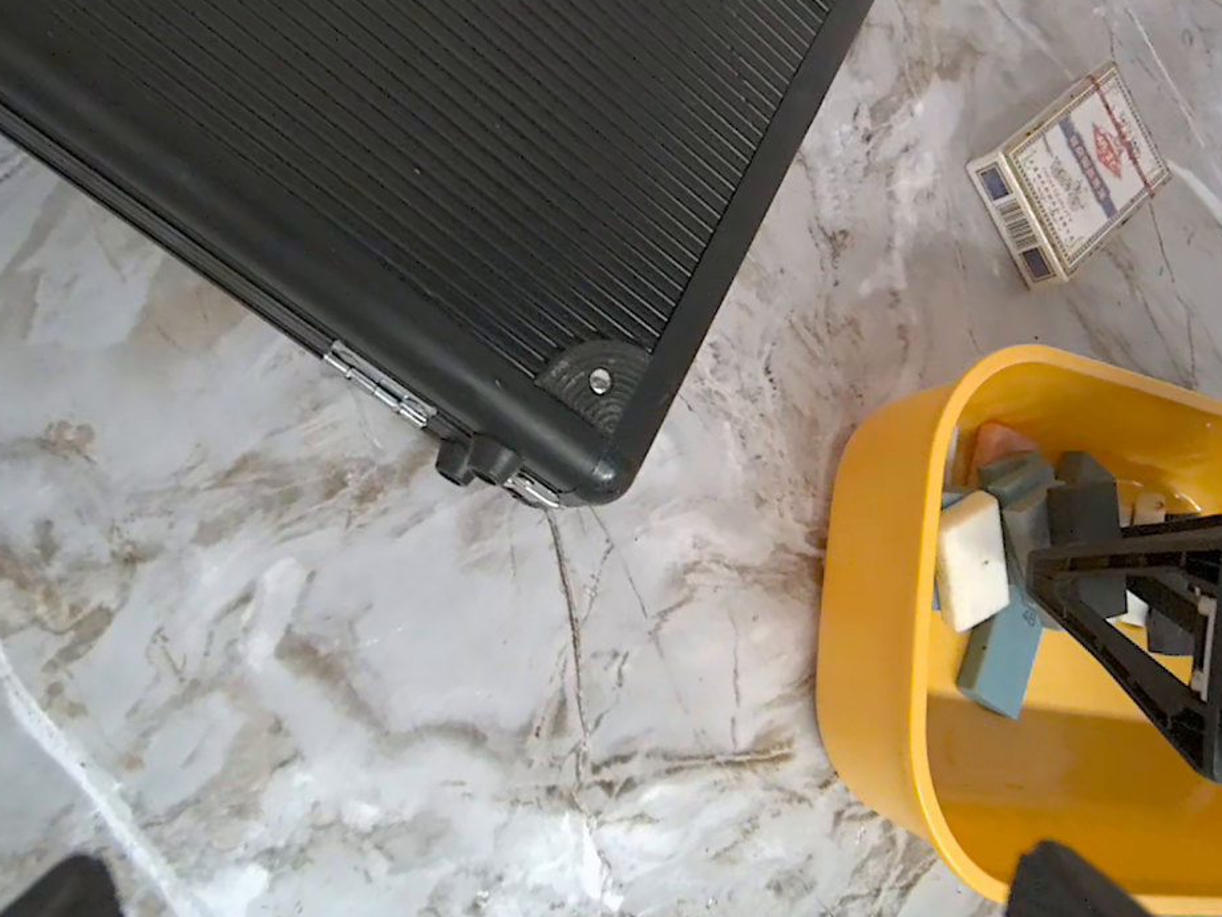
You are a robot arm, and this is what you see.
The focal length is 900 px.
[INFO] the small printed card box near (1069, 172) / the tray near (879, 663) distance: 22.3 centimeters
[INFO] required jaw opening for the small printed card box near (1069, 172): 5.8 centimeters
[INFO] camera-to-small printed card box near (1069, 172) distance: 37.7 centimeters
[INFO] lens-to-tray near (879, 663) distance: 27.9 centimeters
